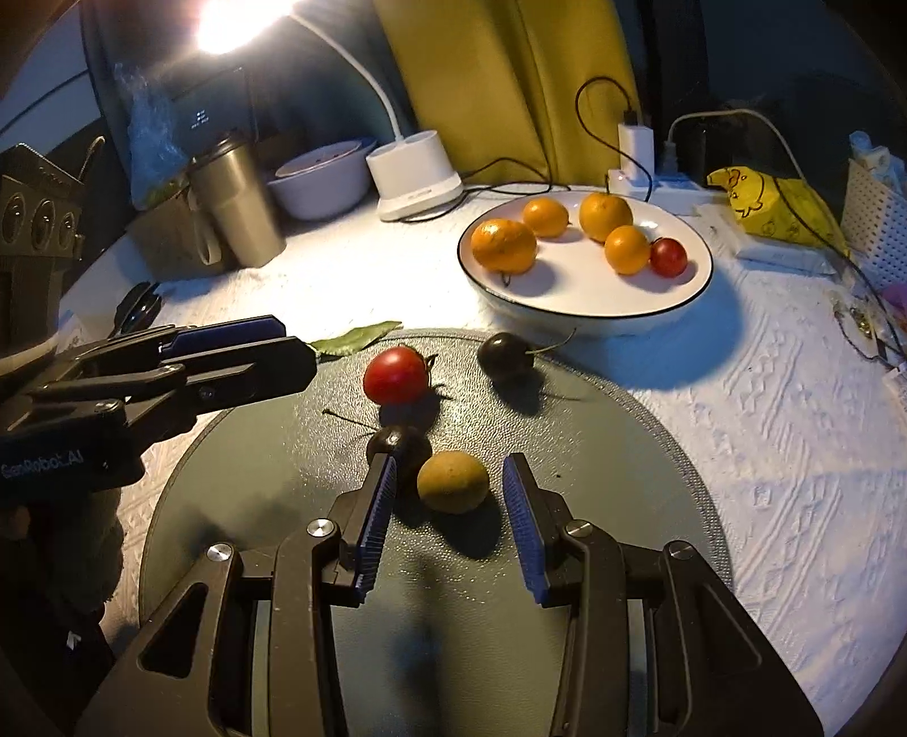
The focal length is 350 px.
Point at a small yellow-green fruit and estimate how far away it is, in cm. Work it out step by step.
Position in the image: (452, 482)
Endpoints: (416, 482), (490, 482)
Size in pixels = 490 - 416 = 74 px
Real size ≈ 2.8 cm
Depth = focal length × real size / size in pixels = 350 × 2.8 / 74 = 13.2 cm
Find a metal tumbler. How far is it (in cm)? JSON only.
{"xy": [238, 210], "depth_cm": 30.6}
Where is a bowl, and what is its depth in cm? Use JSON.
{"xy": [321, 182], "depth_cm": 34.9}
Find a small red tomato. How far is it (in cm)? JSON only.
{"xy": [668, 257], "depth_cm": 18.9}
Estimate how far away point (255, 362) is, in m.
0.100
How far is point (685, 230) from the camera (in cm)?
20.3
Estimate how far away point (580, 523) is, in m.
0.078
